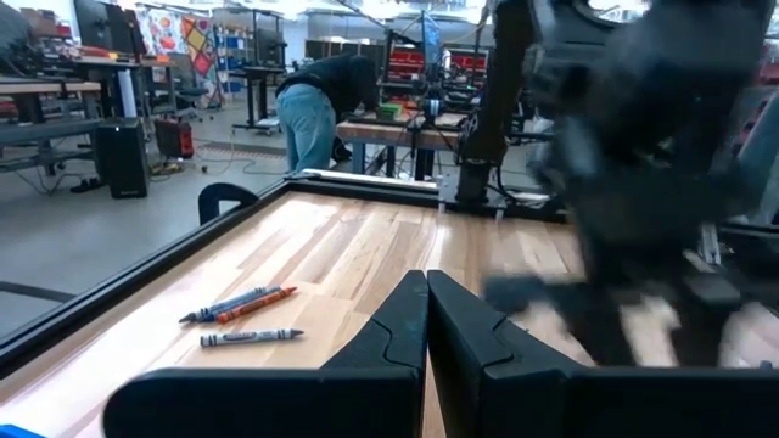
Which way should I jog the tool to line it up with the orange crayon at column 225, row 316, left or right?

left

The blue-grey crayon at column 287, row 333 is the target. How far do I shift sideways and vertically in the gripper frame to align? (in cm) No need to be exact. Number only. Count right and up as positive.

[-11, -17]

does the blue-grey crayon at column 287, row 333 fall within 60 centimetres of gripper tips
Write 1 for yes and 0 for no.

1

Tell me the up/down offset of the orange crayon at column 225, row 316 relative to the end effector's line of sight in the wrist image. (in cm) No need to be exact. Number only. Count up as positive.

-17

